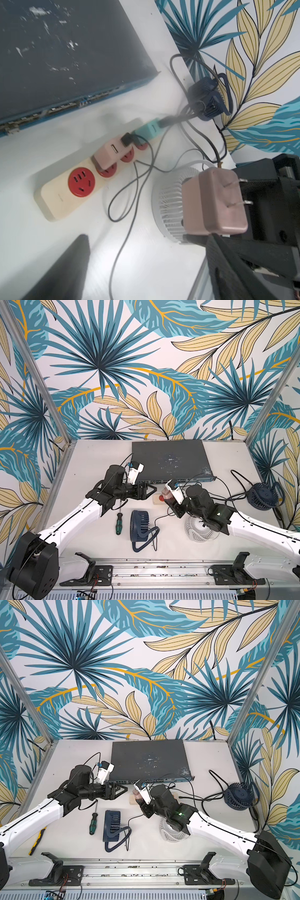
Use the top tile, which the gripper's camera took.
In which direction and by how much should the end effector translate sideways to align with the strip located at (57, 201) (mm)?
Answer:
left 106 millimeters
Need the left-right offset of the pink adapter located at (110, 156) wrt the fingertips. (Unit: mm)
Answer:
left 47 millimeters
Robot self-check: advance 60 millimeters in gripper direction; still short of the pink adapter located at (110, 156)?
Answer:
yes
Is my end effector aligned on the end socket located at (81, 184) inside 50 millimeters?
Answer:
no
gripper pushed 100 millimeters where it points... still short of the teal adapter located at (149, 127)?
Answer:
yes
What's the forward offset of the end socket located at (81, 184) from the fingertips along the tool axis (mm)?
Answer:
123 millimeters
